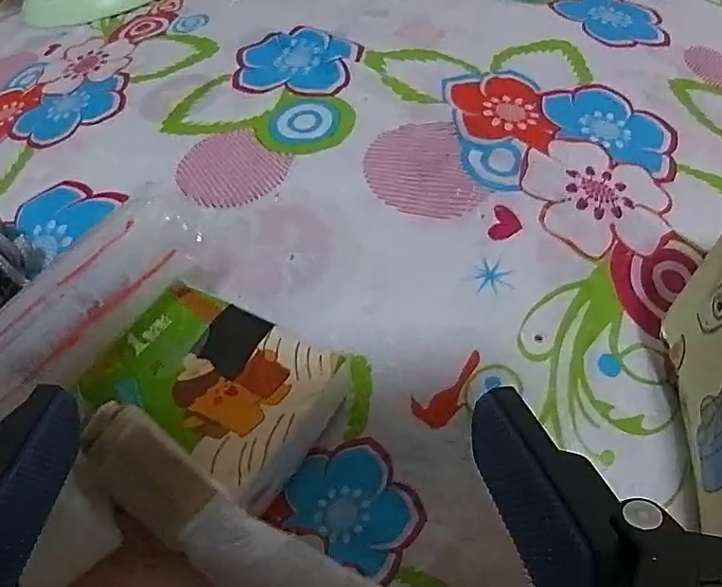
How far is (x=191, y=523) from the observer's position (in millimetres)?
123

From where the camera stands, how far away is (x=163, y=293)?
0.579 feet

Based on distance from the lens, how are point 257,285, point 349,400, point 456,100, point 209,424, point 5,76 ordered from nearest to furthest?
point 209,424
point 349,400
point 257,285
point 456,100
point 5,76

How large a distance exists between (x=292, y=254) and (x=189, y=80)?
0.15 metres

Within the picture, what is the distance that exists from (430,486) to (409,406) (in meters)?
0.03

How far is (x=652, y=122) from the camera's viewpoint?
26.4cm

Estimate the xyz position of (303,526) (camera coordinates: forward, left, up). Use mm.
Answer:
(155, 15, -66)

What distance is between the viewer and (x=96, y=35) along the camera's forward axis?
1.186 feet

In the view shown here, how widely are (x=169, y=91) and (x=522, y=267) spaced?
0.708 feet

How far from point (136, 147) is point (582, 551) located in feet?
0.87

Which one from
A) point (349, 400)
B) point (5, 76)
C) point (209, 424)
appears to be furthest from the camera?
point (5, 76)

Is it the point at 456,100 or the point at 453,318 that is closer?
the point at 453,318

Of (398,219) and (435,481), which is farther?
(398,219)

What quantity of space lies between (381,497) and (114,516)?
0.241ft

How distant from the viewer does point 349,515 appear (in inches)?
6.18

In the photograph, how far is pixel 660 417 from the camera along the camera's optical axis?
0.556 ft

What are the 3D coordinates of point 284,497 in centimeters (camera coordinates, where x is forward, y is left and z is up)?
(16.1, 2.1, -5.9)

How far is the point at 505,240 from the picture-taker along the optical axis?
0.22m

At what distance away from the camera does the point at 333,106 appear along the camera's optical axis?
28.0 centimetres

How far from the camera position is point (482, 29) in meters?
0.33

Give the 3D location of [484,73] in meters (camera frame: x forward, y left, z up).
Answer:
(0.294, -0.070, 0.116)

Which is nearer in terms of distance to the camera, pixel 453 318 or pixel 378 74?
pixel 453 318

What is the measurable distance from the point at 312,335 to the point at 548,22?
0.888 ft
